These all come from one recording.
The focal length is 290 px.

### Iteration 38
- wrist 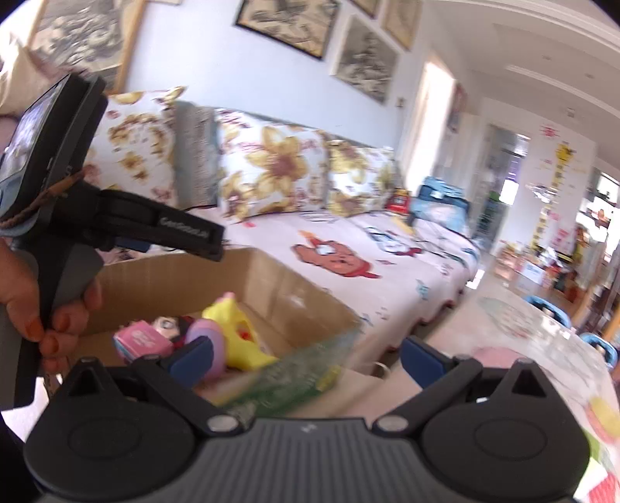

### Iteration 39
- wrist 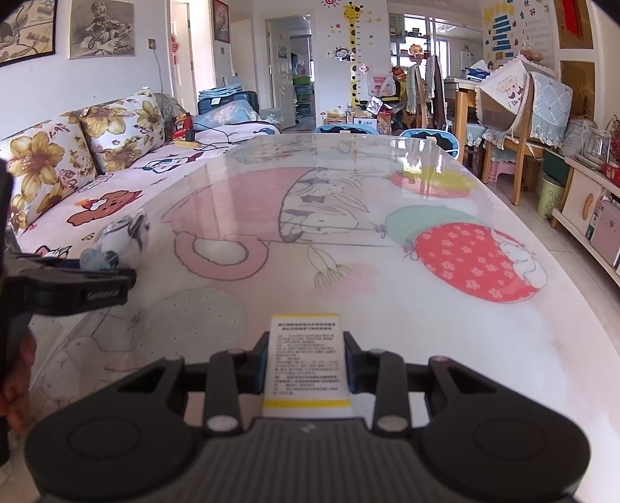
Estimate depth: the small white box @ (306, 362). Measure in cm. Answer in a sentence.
The small white box @ (306, 362) sits 10 centimeters from the camera.
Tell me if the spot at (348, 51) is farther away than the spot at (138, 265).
Yes.
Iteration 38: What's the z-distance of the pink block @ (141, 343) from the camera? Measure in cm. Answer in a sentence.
As far as I can tell, the pink block @ (141, 343) is 21 centimeters from the camera.
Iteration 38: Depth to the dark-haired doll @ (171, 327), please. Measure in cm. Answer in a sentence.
The dark-haired doll @ (171, 327) appears at a camera distance of 31 centimeters.
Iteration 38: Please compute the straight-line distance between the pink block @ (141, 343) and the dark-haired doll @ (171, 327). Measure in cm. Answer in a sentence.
A straight line from the pink block @ (141, 343) to the dark-haired doll @ (171, 327) would be 10 centimeters long.
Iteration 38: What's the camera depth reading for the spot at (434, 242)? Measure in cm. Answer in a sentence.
The spot at (434, 242) has a depth from the camera of 144 centimeters.
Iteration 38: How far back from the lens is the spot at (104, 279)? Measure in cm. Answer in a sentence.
The z-distance from the camera to the spot at (104, 279) is 27 centimeters.
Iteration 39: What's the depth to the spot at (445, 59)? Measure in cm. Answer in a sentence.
The camera is separated from the spot at (445, 59) by 384 centimeters.
